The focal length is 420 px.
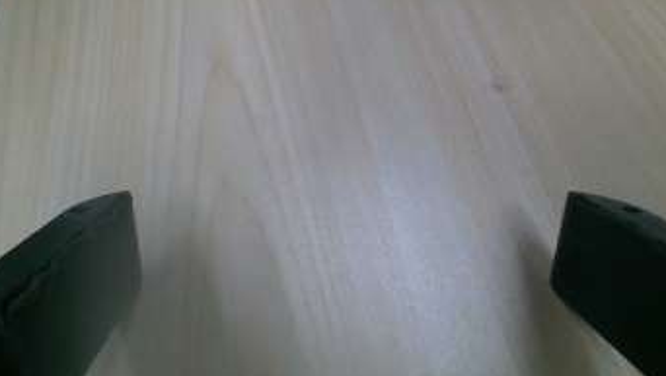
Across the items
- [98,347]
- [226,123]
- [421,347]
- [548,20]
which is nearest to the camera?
[98,347]

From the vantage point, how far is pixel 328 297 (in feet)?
0.311

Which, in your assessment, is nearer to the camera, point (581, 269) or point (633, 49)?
point (581, 269)

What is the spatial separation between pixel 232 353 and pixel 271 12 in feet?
0.332

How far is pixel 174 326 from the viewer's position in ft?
0.295

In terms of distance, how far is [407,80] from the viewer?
0.123 m

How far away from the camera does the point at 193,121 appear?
11.3 centimetres

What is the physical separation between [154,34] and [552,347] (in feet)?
0.442

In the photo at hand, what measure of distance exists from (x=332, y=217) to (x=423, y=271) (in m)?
0.025

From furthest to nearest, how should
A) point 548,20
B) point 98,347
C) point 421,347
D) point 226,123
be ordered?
point 548,20, point 226,123, point 421,347, point 98,347

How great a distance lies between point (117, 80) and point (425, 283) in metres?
0.101

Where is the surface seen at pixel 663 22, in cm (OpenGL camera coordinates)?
(10.4, 5.2, -13.9)

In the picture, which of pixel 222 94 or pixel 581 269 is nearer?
pixel 581 269

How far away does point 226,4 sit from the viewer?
0.134 meters

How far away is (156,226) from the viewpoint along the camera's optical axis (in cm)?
10.0

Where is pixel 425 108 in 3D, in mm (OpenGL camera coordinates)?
(26, 22, -119)

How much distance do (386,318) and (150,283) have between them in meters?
0.053

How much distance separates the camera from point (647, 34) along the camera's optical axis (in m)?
0.136

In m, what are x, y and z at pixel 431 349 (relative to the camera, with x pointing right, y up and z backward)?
(0.021, -0.034, -0.091)

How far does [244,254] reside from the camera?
9.8cm

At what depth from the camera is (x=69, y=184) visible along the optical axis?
0.103 metres

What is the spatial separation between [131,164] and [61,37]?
0.054 meters

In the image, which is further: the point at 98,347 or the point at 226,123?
the point at 226,123
